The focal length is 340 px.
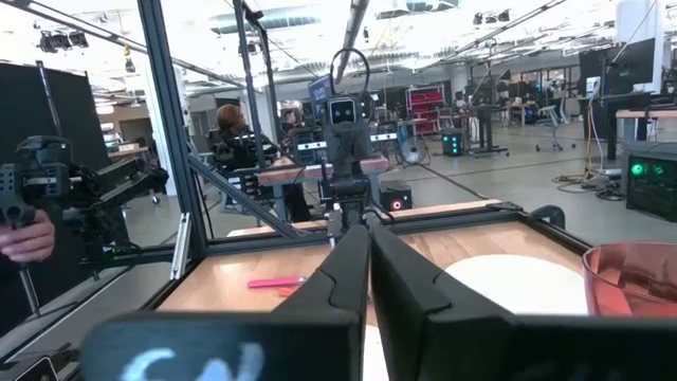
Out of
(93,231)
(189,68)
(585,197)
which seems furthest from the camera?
(189,68)

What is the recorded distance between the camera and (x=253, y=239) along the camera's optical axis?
805 mm

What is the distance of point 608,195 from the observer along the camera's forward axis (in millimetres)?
3223

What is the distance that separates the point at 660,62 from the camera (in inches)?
121.39

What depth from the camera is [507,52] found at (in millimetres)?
4646

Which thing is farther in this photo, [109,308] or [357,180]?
[109,308]

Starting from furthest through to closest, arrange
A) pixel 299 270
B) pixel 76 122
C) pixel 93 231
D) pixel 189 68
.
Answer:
pixel 189 68
pixel 76 122
pixel 93 231
pixel 299 270

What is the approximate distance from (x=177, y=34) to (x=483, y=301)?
4.91 m

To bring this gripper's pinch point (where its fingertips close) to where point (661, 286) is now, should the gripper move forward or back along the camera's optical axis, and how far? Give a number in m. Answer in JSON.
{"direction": "forward", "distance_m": 0.127}

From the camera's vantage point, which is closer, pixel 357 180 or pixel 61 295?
pixel 357 180

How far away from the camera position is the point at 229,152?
7.002 feet

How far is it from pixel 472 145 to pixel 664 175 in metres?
2.33

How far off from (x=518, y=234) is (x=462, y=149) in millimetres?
4364

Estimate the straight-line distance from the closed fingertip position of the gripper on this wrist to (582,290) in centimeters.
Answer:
50.9

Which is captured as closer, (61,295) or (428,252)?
(428,252)

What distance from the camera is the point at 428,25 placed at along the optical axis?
4469mm

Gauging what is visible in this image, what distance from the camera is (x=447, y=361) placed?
0.05m

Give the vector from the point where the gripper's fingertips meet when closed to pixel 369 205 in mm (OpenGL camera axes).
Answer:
(65, -22, -686)

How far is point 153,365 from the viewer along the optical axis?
0.03 metres

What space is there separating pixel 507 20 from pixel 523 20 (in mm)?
195

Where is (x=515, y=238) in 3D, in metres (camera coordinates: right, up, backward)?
(0.350, -0.098, -0.667)

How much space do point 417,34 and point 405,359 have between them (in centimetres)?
498.9

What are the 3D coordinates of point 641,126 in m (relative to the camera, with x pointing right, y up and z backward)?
(2.799, 0.568, -3.112)

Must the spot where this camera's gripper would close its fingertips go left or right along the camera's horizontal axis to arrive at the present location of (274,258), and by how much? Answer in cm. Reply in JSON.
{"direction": "left", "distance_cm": 14.2}

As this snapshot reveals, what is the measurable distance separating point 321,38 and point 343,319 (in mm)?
4757

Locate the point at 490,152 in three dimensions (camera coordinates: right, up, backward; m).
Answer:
(2.144, 0.497, -4.770)

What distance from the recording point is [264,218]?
0.79m
